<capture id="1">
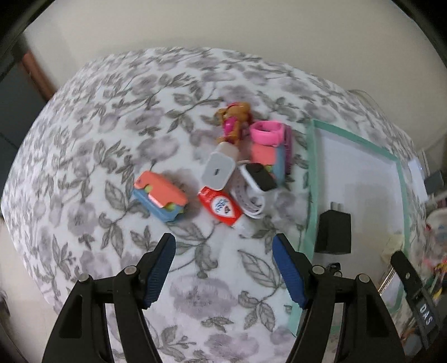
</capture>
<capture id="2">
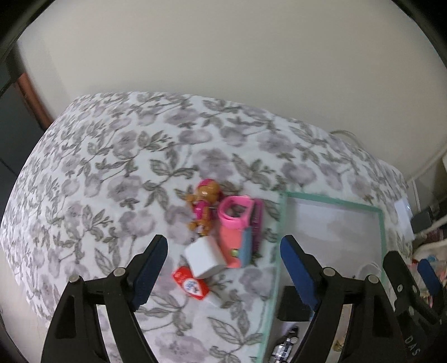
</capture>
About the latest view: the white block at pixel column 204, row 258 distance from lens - 8 in.
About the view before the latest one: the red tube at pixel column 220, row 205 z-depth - 7 in.
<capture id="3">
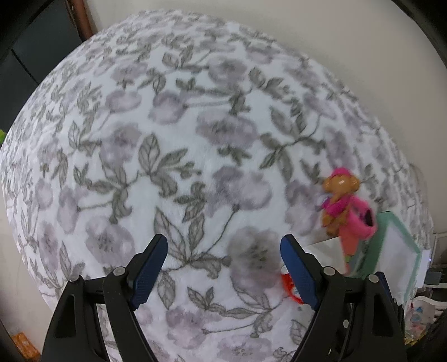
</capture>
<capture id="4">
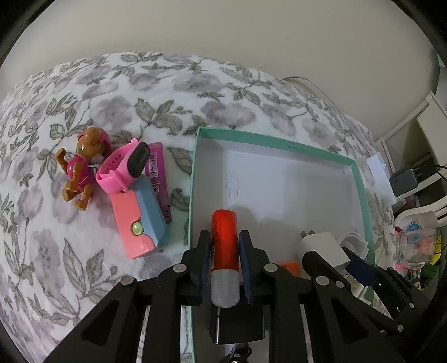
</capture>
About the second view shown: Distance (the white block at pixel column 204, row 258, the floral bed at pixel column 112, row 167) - 10 in.
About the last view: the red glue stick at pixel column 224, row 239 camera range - 5 in.
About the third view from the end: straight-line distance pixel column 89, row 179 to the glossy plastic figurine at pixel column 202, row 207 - 10 in.
